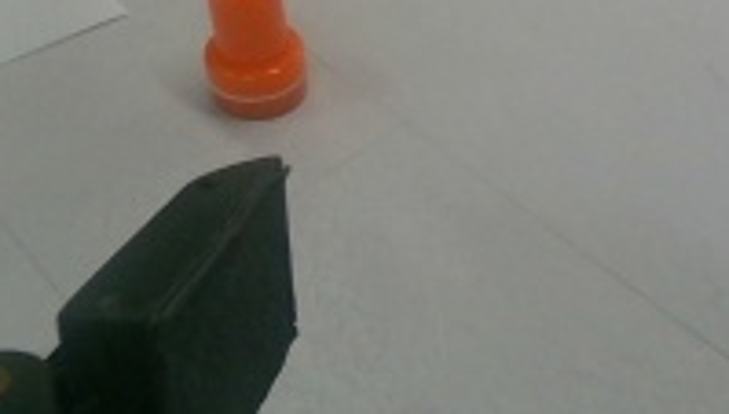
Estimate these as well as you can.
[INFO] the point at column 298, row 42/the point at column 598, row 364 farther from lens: The point at column 298, row 42
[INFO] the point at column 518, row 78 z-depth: 23 centimetres
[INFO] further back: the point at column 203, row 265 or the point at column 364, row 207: The point at column 364, row 207
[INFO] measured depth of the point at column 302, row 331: 18 centimetres
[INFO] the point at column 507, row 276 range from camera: 18 centimetres
